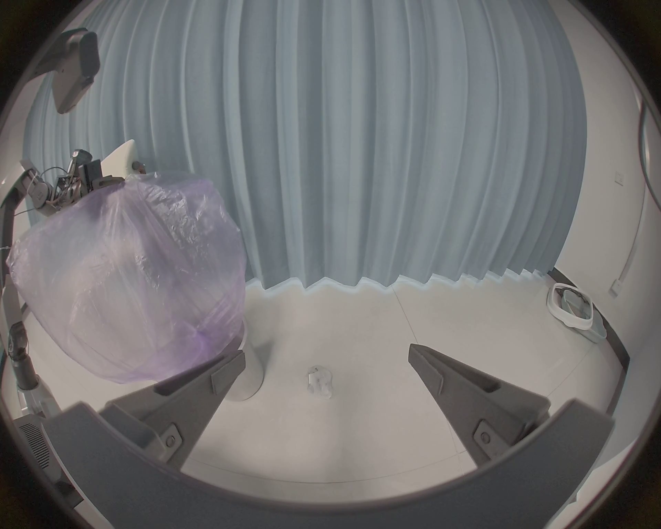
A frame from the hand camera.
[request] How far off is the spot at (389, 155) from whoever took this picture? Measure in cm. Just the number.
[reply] 55.4
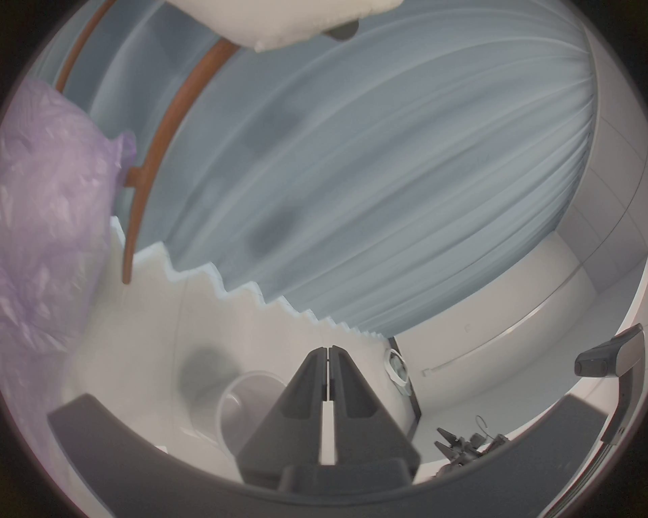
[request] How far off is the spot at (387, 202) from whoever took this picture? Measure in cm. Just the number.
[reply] 55.6
